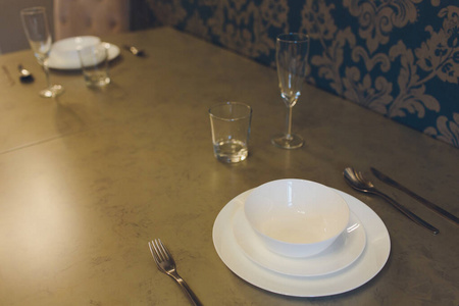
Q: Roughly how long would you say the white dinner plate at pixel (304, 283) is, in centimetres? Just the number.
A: 23.6
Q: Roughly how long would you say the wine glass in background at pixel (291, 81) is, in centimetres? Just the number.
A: 21.0
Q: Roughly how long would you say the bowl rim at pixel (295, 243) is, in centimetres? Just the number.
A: 14.4
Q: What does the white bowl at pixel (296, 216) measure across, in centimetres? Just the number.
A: 15.5
